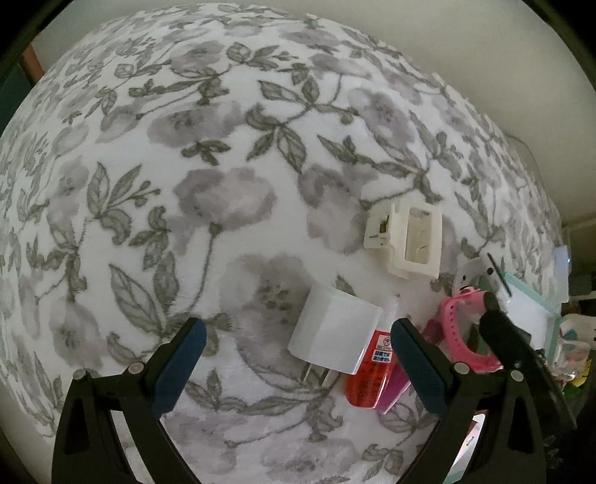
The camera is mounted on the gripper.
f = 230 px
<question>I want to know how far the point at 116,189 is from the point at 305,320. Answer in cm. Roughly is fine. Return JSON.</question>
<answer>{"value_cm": 16}</answer>
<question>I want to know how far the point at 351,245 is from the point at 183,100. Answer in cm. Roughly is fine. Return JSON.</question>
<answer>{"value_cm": 18}</answer>
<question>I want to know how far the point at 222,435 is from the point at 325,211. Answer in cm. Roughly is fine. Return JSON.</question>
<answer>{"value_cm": 17}</answer>
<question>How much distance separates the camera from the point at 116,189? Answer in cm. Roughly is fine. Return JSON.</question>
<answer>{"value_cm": 13}</answer>
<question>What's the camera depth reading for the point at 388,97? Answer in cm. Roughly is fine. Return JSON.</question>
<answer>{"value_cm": 18}</answer>
